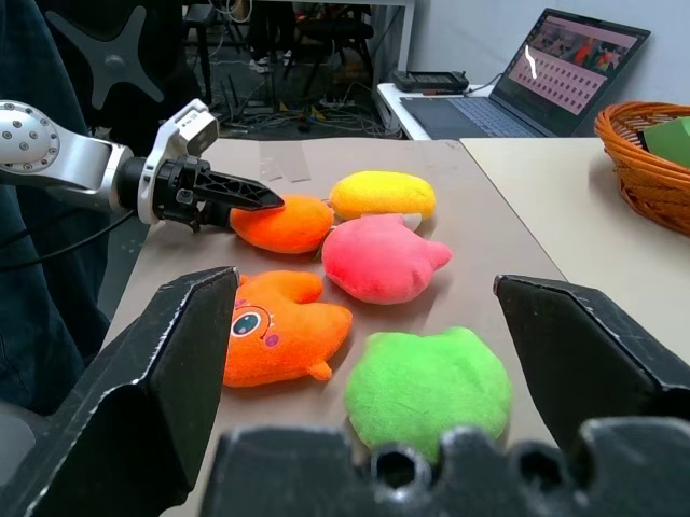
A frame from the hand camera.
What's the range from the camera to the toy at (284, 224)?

Around 0.369 m

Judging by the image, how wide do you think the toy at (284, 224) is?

Around 0.042 m

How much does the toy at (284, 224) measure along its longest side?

Around 0.095 m

